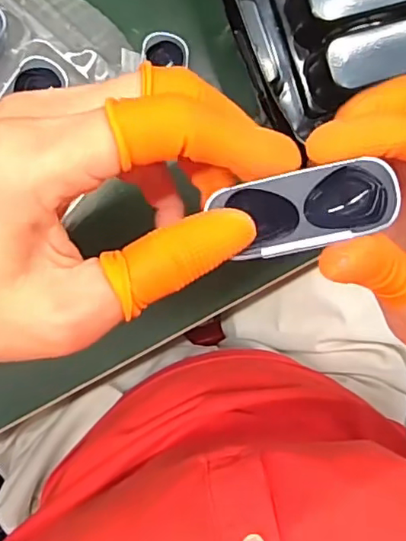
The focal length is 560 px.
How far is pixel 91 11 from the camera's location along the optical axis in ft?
0.93

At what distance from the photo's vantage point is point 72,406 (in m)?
0.51

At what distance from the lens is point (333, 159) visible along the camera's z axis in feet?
0.54

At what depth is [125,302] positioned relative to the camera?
0.522 feet

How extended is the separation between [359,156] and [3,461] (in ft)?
1.62

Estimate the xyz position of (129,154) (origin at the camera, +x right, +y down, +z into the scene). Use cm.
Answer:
(-1.8, -3.1, 14.6)

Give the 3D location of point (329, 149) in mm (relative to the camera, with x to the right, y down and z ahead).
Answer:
(39, -38, 164)

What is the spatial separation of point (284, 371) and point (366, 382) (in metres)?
0.09

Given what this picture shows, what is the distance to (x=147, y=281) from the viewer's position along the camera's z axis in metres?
0.16

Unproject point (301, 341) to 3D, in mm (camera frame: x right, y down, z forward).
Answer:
(91, 61, 501)

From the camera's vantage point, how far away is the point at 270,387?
16.22 inches

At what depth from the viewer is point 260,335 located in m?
0.52

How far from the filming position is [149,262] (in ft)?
0.53

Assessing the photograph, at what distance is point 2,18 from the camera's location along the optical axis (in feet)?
0.85
